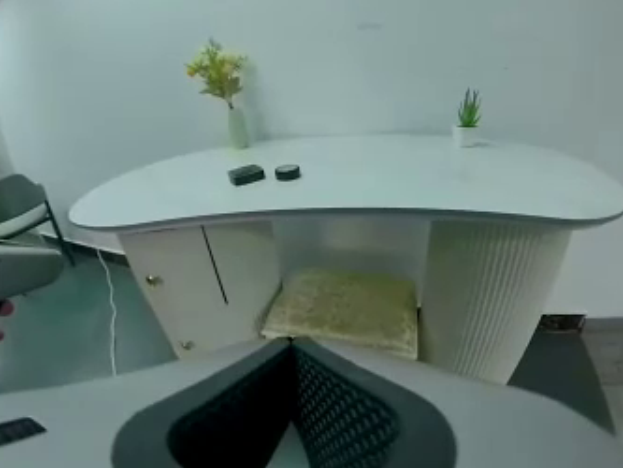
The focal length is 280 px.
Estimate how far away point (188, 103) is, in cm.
104.5
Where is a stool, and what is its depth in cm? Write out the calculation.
Position in the image: (347, 307)
Edge pixels: (274, 298), (418, 318)
Apparent size = √((418 − 274)² + (318 − 298)²) = 145 px
Actual size ≈ 36.0 cm
Depth = focal length × actual size / apparent size = 280 × 36.0 / 145 = 69.5 cm
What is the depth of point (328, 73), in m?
0.835
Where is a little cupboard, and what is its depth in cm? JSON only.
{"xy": [197, 276], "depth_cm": 59.4}
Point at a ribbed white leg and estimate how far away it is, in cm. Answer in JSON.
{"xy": [494, 287], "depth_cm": 44.1}
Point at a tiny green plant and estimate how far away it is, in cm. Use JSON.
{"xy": [468, 111], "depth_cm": 60.5}
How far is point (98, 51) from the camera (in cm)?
108.6
